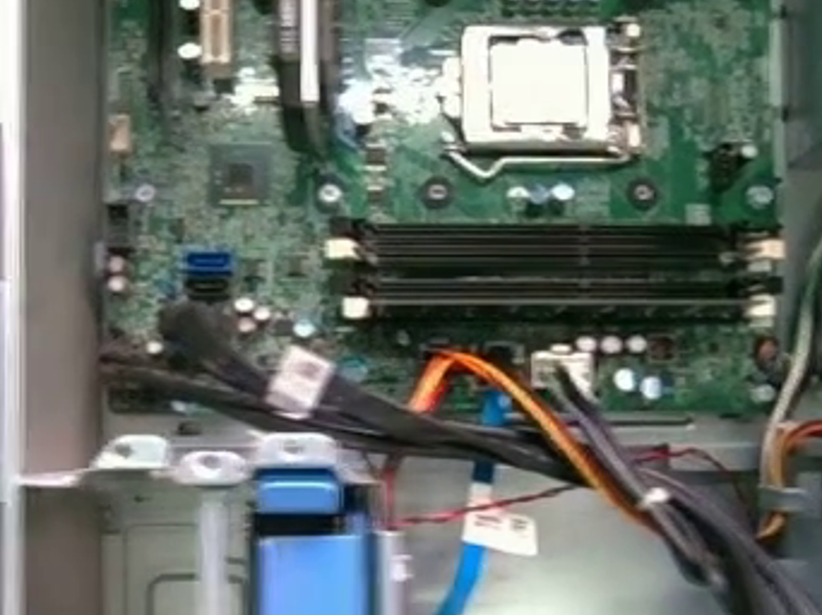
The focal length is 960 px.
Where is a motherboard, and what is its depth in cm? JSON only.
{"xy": [443, 99], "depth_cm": 34.4}
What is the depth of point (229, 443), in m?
0.35
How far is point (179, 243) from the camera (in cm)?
34.0
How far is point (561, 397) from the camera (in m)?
0.31
